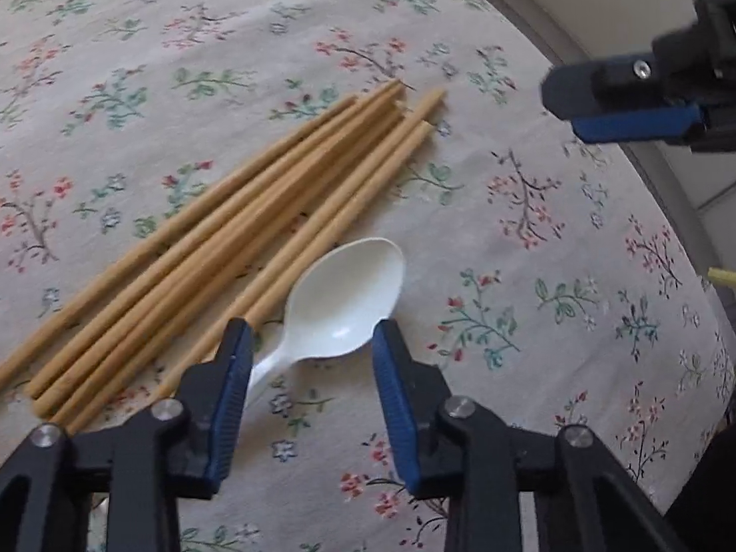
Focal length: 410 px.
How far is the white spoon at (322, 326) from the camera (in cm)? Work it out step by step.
Physical size ≈ 3.3 cm
Endpoints: (287, 296), (352, 352)
Size in the image = √((352 − 287)² + (352 − 296)²) = 86 px
Depth = focal length × physical size ÷ size in the image = 410 × 3.3 ÷ 86 = 15.7 cm
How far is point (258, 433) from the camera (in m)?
0.143
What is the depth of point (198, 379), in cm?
8.1
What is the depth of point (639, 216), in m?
0.196
